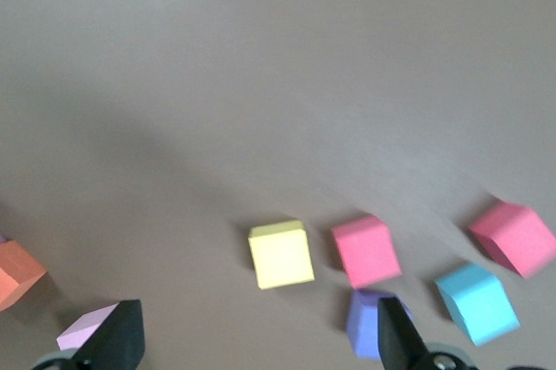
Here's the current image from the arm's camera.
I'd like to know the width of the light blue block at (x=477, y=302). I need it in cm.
Around 7.3 cm, I'd say.
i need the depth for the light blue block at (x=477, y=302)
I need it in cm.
46.5 cm.
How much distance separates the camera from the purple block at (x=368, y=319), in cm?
That's 46.1 cm.
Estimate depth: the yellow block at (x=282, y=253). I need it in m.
Depth: 0.457 m.
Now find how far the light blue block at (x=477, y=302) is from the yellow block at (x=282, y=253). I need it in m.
Somewhere around 0.237 m.
